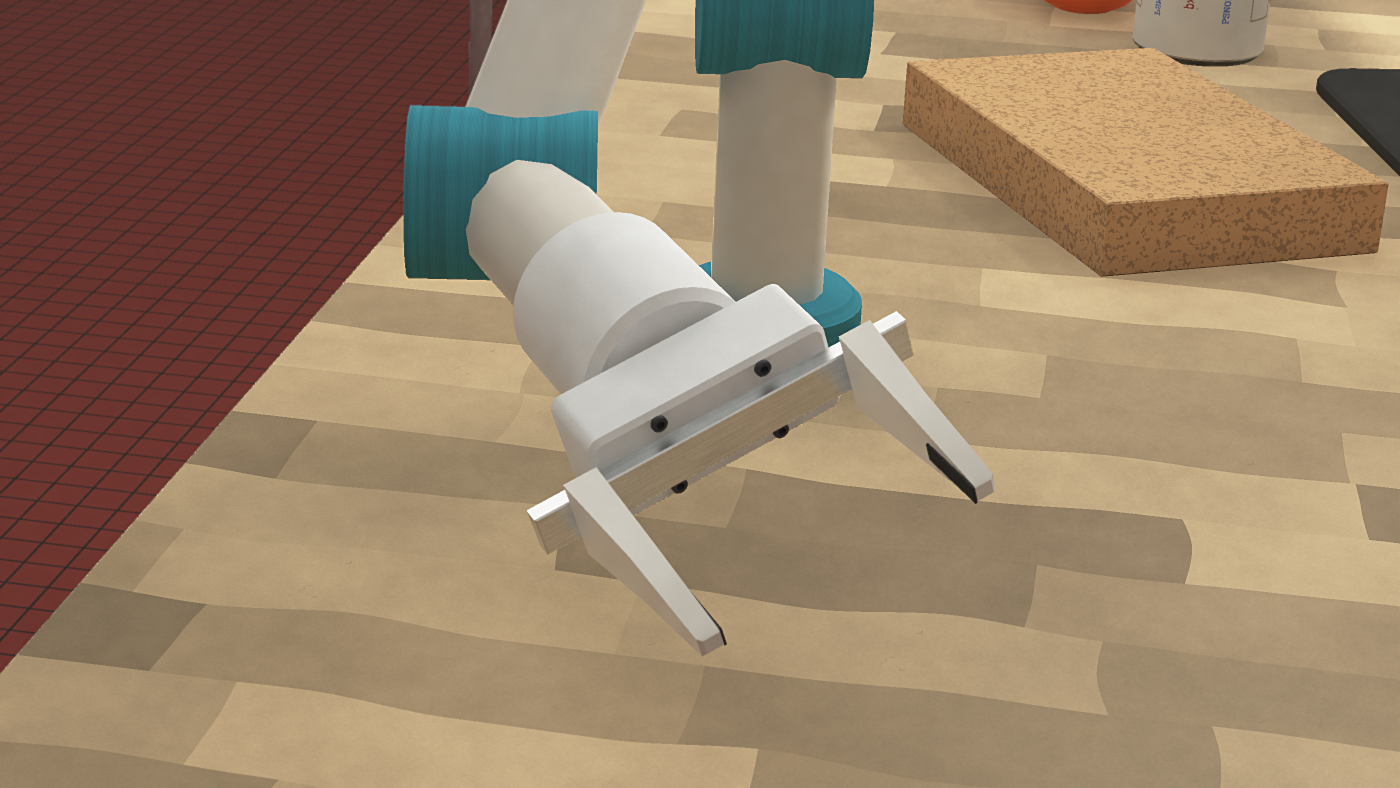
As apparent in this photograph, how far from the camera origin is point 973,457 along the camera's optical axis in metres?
0.677

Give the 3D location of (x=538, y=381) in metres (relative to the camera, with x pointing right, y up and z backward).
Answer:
(-0.062, 0.005, -0.969)

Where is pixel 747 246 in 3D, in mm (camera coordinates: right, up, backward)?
(18, 55, -947)

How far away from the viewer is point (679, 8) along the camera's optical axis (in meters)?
1.483

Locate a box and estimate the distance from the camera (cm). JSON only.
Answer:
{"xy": [1142, 161], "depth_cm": 114.1}

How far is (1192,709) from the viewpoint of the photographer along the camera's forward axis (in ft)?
2.498

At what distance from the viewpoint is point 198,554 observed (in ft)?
2.712

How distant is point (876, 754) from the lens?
0.730 m

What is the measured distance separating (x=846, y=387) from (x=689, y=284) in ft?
0.178

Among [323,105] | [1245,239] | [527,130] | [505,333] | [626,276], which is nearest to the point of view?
[626,276]

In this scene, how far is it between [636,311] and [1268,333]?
0.411 metres

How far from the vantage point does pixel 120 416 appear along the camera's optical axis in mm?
2508

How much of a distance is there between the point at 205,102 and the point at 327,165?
12.57 inches

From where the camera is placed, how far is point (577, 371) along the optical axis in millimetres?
731

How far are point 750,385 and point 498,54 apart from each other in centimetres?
18.1

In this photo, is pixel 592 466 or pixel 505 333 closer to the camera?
pixel 592 466

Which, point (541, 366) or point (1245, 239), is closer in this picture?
point (541, 366)

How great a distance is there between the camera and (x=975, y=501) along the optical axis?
67.3 cm
